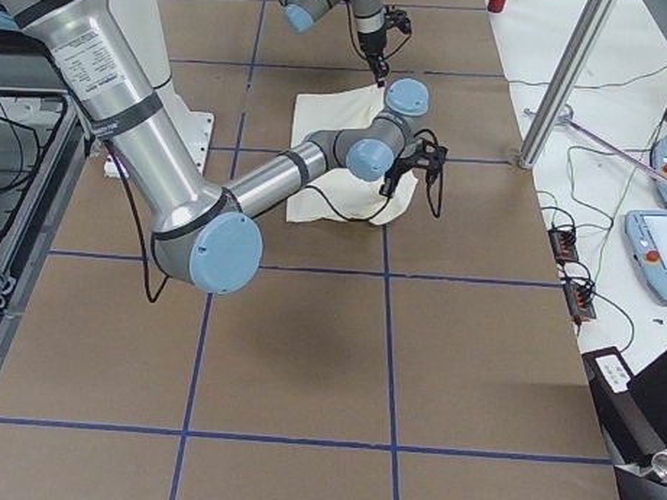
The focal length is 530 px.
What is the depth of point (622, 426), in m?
1.080
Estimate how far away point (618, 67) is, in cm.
188.1
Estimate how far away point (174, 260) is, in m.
0.751
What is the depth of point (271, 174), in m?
0.962
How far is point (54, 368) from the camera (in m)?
1.094
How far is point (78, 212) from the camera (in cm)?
133.5
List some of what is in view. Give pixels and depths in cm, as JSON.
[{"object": "grey aluminium frame post", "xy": [573, 68], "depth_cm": 118.6}, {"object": "reacher grabber stick", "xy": [567, 118], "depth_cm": 168.7}]
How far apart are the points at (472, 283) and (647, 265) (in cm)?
49.6
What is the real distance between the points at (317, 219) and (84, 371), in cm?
63.7
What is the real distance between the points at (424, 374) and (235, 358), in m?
0.390
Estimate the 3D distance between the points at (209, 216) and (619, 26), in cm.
210.8
